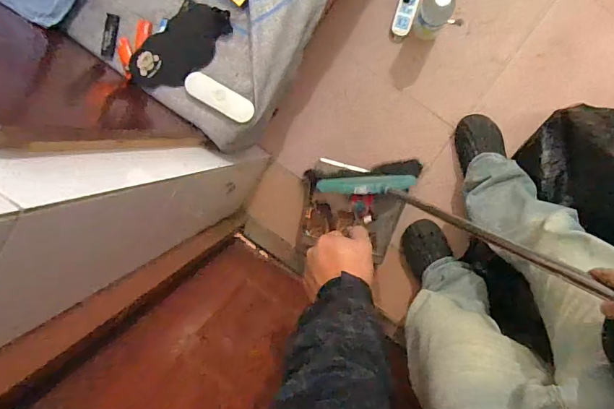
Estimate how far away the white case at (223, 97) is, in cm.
76.9
